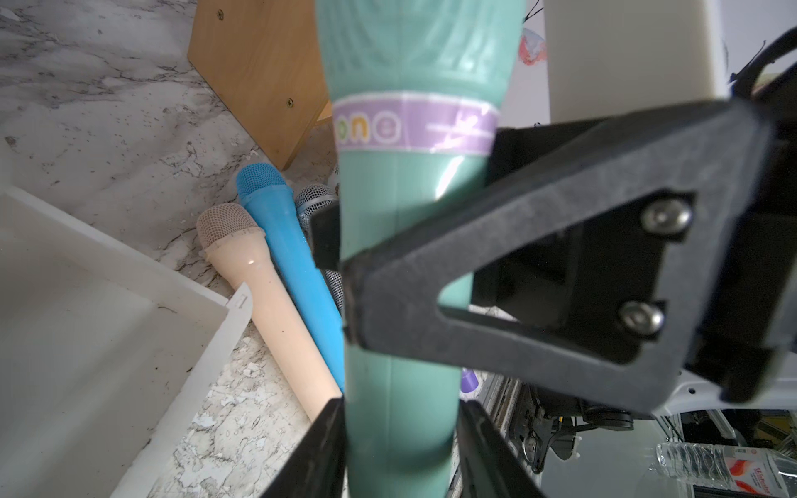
- left/right distance from the fingertips to the drawer @ (86, 345)
[A] right: 21.3 centimetres
[B] left: 21.3 centimetres
- B
- How far should I advance the hand so its fingertips are level with the drawer @ (86, 345)?
[A] 7.9 centimetres
[B] 11.8 centimetres
[C] 17.7 centimetres
- A
- Would the peach microphone @ (276, 311) remain out ahead of the end effector after it moves 5 centimetres forward?
[A] No
[B] Yes
- B
- I need to center on the peach microphone @ (276, 311). Shift left or right?
[A] left
[B] right
- A
